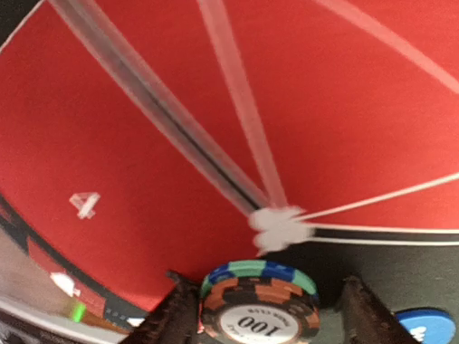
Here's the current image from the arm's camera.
### Is 4 cm more than the distance from the fingertips to the blue disc at x=430, y=325?
no

### Guess how far the chip at x=252, y=311 is from the lens.
Estimated at 8.3 cm.

### L/R offset to the chip at x=252, y=311 from the tips?
About 0.6 cm to the left, I think.

